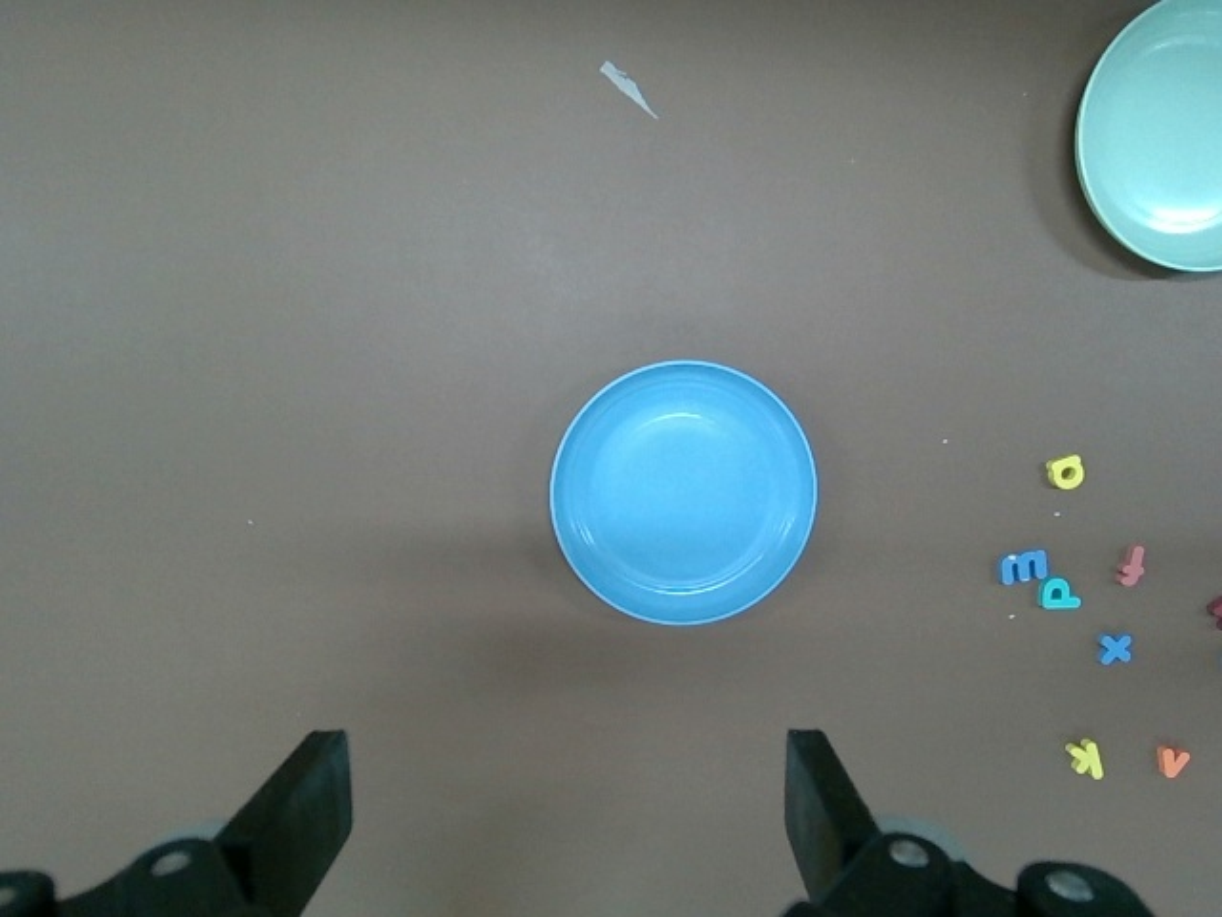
[request] Verify: width of the blue plate at 684,486 > 9 centimeters?
[reply] Yes.
